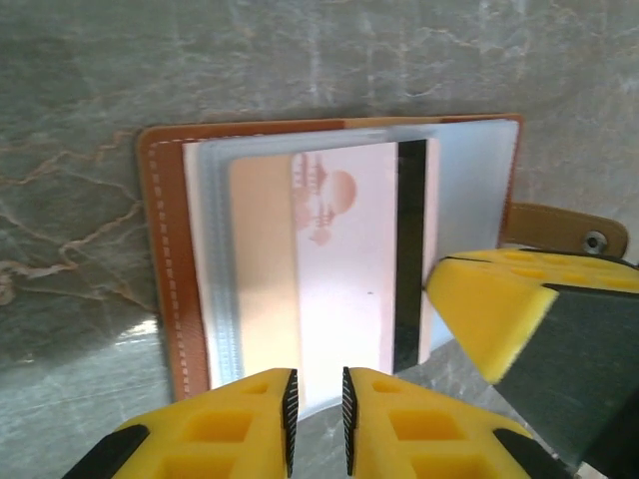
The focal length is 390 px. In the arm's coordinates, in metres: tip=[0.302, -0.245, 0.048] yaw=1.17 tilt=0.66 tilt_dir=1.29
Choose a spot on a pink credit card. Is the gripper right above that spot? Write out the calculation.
Pink credit card: pixel (339, 280)
Where the gripper would land: (263, 334)
Gap right in the image ≈ 0.027 m
Gap up in the image ≈ 0.009 m
Image right, in the arm's axes = (cos(yaw), sin(yaw)) = (cos(1.17), sin(1.17)) = (0.390, 0.921)
Image up, in the arm's axes = (-sin(yaw), cos(yaw)) = (-0.921, 0.390)
Move = gap right × image right + gap up × image up = 0.027 × (0.390, 0.921) + 0.009 × (-0.921, 0.390) = (0.002, 0.028) m
Target = tip + move = (0.302, -0.245) + (0.002, 0.028) = (0.304, -0.217) m
Distance to move = √(0.002² + 0.028²) = 0.028 m
Lined up (within 0.02 m)? 0.028 ≥ 0.02, so no
